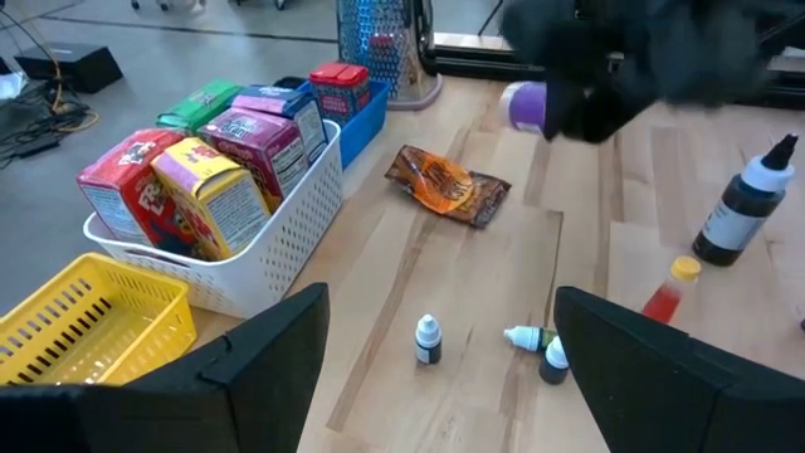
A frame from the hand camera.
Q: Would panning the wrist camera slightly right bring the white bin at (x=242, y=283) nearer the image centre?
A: no
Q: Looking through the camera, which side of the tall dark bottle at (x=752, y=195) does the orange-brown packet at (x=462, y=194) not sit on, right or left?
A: right
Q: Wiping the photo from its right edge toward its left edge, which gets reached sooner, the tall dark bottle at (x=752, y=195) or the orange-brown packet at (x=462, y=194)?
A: the tall dark bottle
